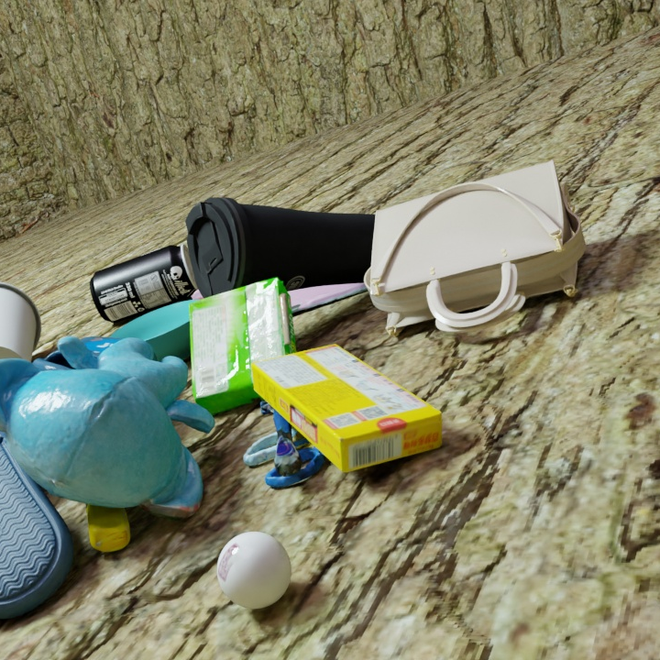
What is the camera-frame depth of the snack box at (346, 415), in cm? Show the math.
Opposite edges: (268, 359), (415, 454)
Physical size across the view ~ 12.5 cm
Size in pixels = sqrt((415 - 268)**2 + (454 - 359)**2) = 175 px
Focal length ~ 840 px
Depth = focal length * physical size / size in pixels = 840 * 12.5 / 175 = 60.0 cm
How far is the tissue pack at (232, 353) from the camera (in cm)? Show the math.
Opposite edges: (241, 287), (241, 405)
Physical size across the view ~ 10.6 cm
Size in pixels = 405 - 287 = 118 px
Depth = focal length * physical size / size in pixels = 840 * 10.6 / 118 = 75.5 cm
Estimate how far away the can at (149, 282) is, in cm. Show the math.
Opposite edges: (93, 301), (189, 268)
Physical size across the view ~ 14.6 cm
Size in pixels = sqrt((189 - 93)**2 + (301 - 268)**2) = 102 px
Depth = focal length * physical size / size in pixels = 840 * 14.6 / 102 = 120.2 cm
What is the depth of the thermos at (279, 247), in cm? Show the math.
Opposite edges: (187, 247), (372, 247)
Physical size across the view ~ 19.0 cm
Size in pixels = 372 - 187 = 185 px
Depth = focal length * physical size / size in pixels = 840 * 19.0 / 185 = 86.3 cm
